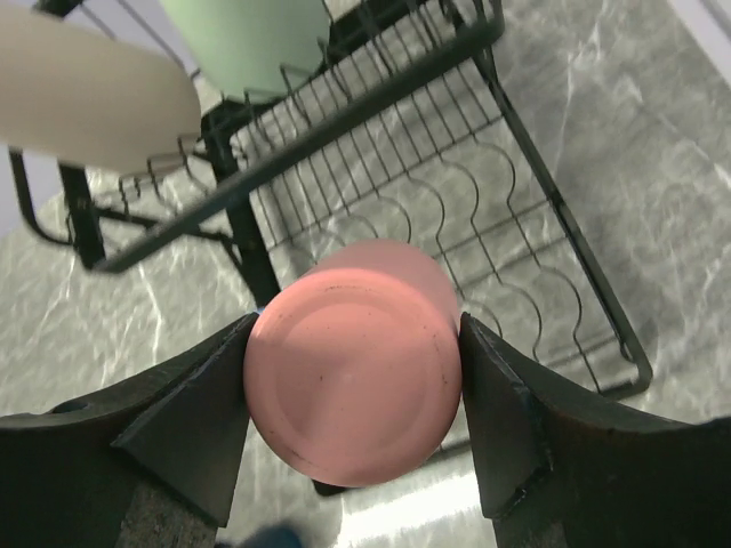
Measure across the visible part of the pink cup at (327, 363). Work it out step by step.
True span ≈ 5.8 cm
Edges: (245, 366), (458, 359)
Span in the image = √((458 − 245)² + (366 − 359)²) = 213 px
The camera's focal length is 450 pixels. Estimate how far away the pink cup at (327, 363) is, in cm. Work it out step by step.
Distance from the camera = focal length × true span ÷ span in the image = 450 × 5.8 ÷ 213 = 12.3 cm
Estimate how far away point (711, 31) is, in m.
0.375
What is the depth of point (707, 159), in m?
0.365
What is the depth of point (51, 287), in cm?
65.1
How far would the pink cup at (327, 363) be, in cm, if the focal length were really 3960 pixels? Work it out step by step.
Distance from the camera = focal length × true span ÷ span in the image = 3960 × 5.8 ÷ 213 = 107.8 cm
